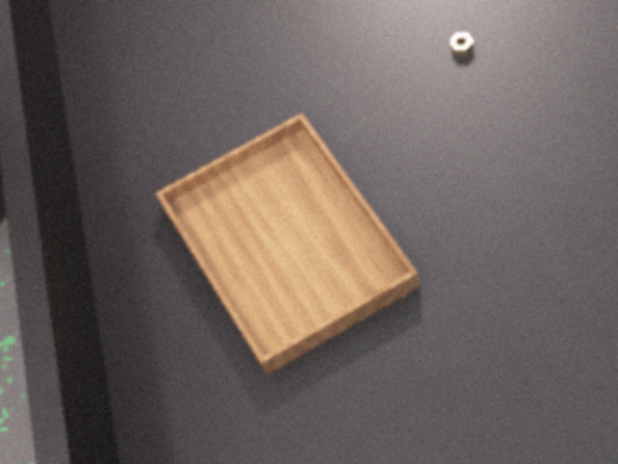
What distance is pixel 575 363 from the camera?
1.809 ft

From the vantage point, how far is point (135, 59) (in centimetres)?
69.3

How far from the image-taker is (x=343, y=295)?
0.588 meters

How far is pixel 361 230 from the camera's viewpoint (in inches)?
23.84

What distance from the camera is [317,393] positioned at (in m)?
0.567

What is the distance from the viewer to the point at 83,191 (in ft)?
2.139

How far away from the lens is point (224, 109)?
66.4 cm

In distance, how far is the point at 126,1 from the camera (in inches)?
28.20
